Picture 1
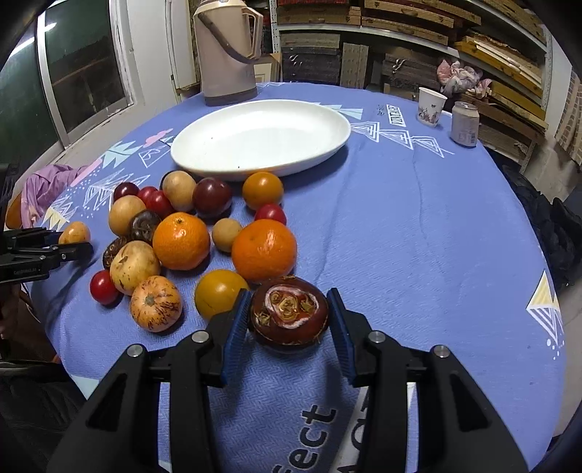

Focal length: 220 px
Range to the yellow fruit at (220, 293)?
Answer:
Approximately 129 mm.
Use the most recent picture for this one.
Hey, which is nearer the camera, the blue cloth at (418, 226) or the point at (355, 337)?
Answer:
The point at (355, 337), by the look of it.
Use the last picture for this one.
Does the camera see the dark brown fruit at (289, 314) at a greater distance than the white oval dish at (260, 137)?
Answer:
no
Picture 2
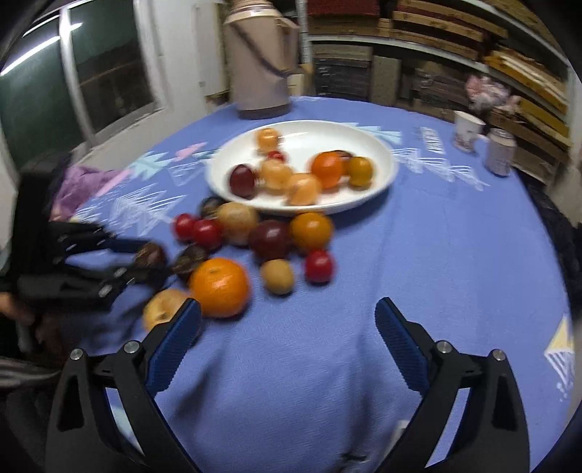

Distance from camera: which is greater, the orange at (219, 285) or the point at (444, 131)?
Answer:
The point at (444, 131) is farther.
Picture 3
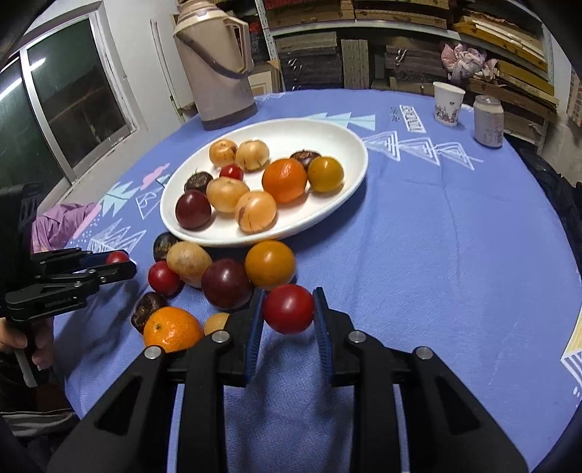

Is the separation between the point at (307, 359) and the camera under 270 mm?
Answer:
yes
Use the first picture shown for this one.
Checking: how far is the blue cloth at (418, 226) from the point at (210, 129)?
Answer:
Close to 347 mm.
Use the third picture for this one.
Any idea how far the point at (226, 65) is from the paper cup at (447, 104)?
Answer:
That's roughly 486 mm.
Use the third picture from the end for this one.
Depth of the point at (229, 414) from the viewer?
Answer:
The depth is 99 mm.
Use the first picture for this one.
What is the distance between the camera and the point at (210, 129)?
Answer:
337 mm from the camera.
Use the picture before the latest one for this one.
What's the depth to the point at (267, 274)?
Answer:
Roughly 174 mm.
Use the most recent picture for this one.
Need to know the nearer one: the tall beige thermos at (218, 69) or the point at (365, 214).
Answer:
Looks like the point at (365, 214).
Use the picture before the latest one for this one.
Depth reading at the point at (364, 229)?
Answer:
It's 225 mm away.
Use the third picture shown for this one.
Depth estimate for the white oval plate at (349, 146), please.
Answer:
It's about 254 mm away.
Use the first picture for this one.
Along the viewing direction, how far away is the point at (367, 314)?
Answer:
The point at (367, 314) sits about 142 mm away.
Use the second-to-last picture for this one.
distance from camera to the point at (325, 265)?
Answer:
175 mm from the camera.
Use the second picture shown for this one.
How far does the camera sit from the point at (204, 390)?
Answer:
It's roughly 127 mm from the lens.
